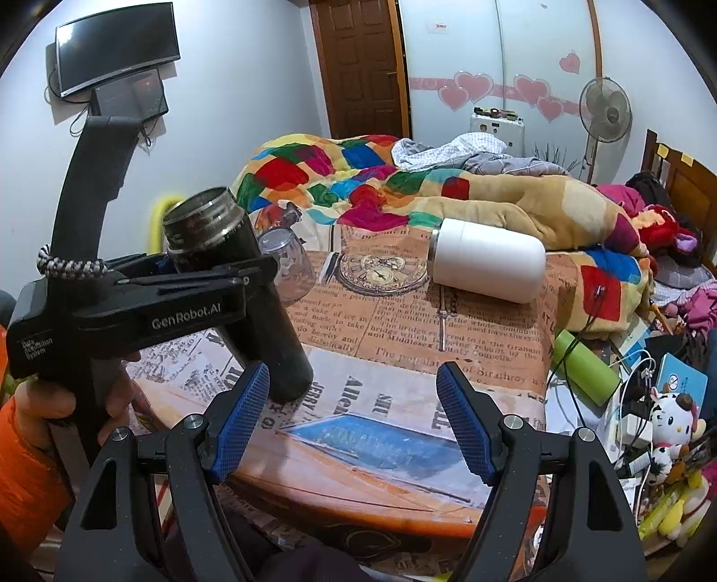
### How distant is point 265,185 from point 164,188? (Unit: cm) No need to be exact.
Looks like 86 centimetres.

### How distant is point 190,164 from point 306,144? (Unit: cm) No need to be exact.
Looks like 86 centimetres.

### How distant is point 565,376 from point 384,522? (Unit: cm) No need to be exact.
Looks like 39 centimetres.

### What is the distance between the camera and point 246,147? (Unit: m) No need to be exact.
The camera is 1.67 metres from point 246,147.

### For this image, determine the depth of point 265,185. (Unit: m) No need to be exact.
I'd estimate 0.76 metres.

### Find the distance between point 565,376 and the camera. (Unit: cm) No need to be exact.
Roughly 36 centimetres from the viewpoint.

